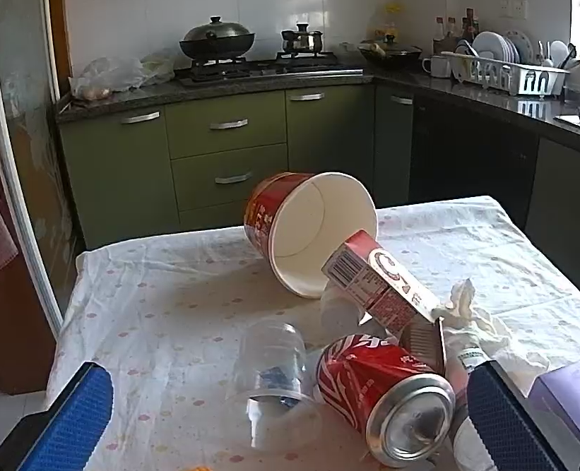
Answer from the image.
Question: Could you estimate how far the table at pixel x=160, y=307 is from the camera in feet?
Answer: Looks like 1.5 ft.

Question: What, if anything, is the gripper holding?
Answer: The gripper isn't holding anything.

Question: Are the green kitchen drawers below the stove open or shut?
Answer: Shut

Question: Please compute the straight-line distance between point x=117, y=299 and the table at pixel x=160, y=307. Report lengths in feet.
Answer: ~0.2 ft

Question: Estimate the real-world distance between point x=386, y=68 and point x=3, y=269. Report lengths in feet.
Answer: Roughly 5.6 ft.

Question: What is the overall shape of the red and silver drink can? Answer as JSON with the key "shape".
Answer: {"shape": "cylinder"}

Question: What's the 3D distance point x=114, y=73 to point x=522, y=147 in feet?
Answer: About 5.0 ft.

